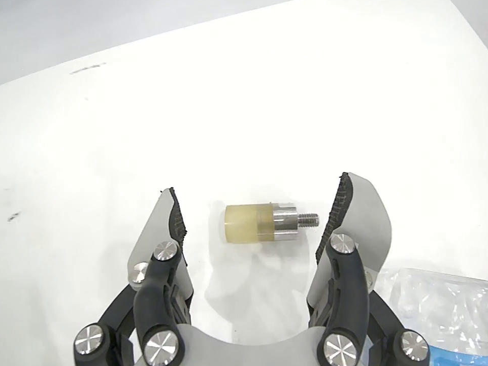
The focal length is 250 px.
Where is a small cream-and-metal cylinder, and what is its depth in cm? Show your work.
Location: (254, 225)
Edge pixels: (224, 225), (319, 220)
Apparent size = √((319 − 224)² + (225 − 220)²) = 95 px
Actual size ≈ 6.2 cm
Depth = focal length × actual size ÷ apparent size = 250 × 6.2 ÷ 95 = 16.3 cm
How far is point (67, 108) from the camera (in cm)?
21.4
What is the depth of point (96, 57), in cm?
22.8
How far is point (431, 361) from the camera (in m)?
0.094
